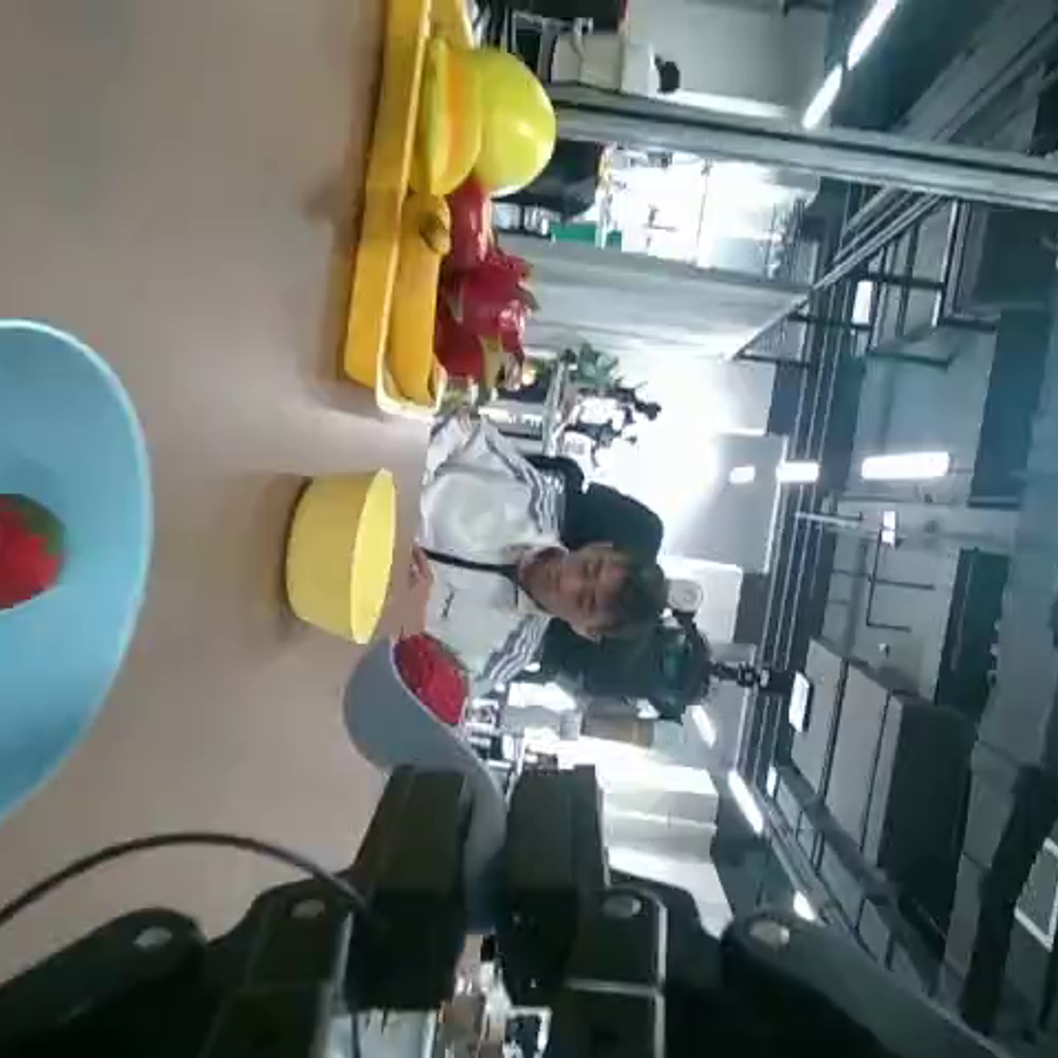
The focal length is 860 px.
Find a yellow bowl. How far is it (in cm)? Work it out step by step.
Position in the image: (347, 554)
Endpoints: (331, 632), (347, 474)
Apparent size = √((347 − 331)² + (632 − 474)²) = 159 px
Actual size ≈ 10.1 cm
Depth = focal length × actual size ÷ apparent size = 860 × 10.1 ÷ 159 = 54.6 cm
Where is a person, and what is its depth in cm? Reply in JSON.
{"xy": [543, 563], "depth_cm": 169.8}
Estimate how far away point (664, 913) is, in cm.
10.3
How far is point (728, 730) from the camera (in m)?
6.650
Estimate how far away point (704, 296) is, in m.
5.830
